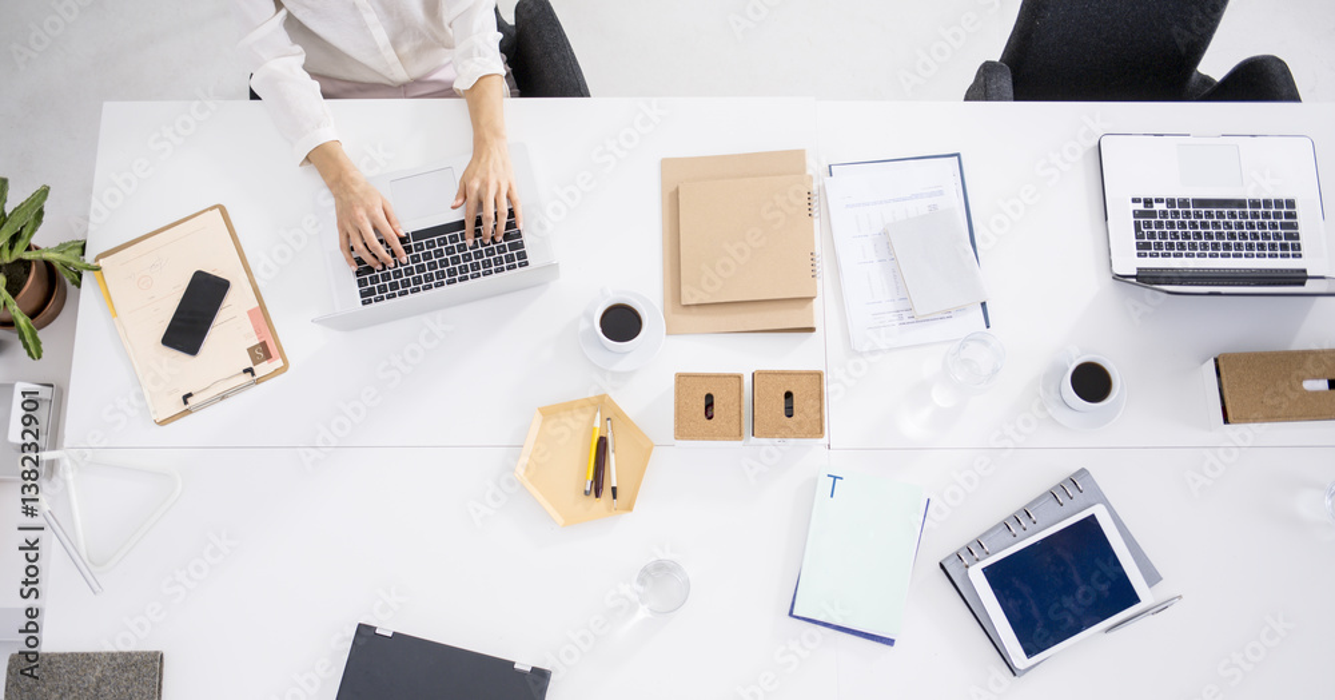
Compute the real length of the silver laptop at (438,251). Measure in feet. Approximately 1.3 feet
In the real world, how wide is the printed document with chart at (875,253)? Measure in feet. Approximately 0.7 feet
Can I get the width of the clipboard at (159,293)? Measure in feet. Approximately 0.8 feet
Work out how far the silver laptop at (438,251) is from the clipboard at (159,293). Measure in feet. Approximately 1.5 feet
